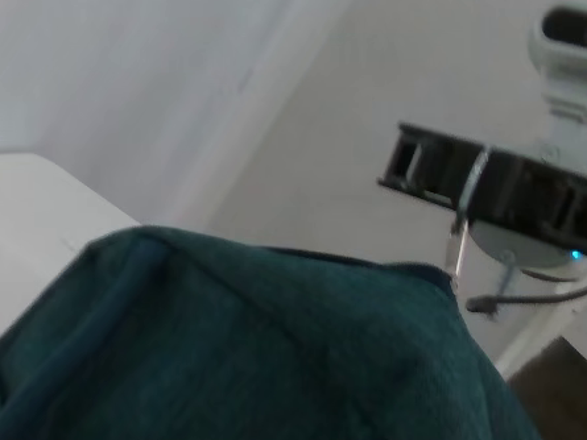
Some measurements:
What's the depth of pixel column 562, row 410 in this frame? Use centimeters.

99.4 cm

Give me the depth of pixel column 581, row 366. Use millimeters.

998 mm

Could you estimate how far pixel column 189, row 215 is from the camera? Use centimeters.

153.6 cm

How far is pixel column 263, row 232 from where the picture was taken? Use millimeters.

1731 mm

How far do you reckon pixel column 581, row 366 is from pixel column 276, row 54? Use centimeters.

71.8 cm

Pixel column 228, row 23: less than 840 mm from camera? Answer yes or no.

no

